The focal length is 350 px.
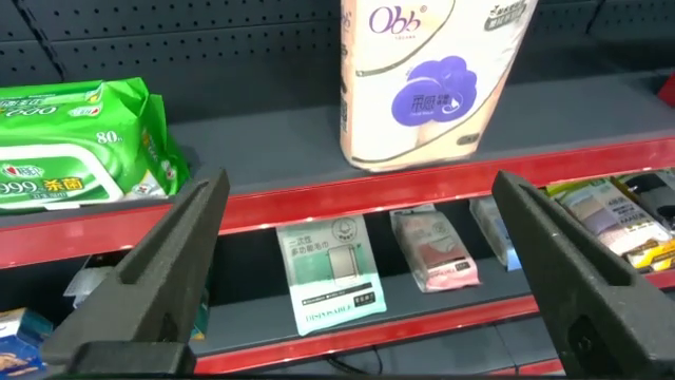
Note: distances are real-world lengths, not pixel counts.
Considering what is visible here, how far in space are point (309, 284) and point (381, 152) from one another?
0.37 meters

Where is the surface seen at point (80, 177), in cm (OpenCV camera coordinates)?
(-21.6, -1.4, 29.1)

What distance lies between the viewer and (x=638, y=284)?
0.08 metres

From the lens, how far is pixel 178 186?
0.35 m

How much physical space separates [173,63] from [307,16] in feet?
0.70

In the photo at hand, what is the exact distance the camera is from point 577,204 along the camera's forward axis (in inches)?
31.43

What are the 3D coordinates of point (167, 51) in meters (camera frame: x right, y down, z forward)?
(-0.249, -0.209, 0.505)

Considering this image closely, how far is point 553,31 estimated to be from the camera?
56.6cm

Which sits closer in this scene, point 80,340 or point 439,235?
point 80,340

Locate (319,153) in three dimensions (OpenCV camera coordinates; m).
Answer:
(-0.021, -0.045, 0.385)

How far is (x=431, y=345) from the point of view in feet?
3.18

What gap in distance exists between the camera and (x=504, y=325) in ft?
3.31

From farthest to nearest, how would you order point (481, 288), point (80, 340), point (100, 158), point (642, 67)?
point (481, 288) > point (642, 67) > point (100, 158) > point (80, 340)

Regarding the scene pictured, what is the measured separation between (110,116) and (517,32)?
0.33 m

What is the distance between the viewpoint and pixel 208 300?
66.6cm

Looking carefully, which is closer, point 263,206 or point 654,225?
point 263,206

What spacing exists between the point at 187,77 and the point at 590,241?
0.53 m

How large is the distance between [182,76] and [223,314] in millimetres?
422

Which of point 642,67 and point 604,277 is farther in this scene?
point 642,67

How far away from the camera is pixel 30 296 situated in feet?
2.10

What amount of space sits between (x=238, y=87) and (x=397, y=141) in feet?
0.86

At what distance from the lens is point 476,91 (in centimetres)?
31.6

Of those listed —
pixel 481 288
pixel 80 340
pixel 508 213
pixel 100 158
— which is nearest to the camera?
pixel 80 340
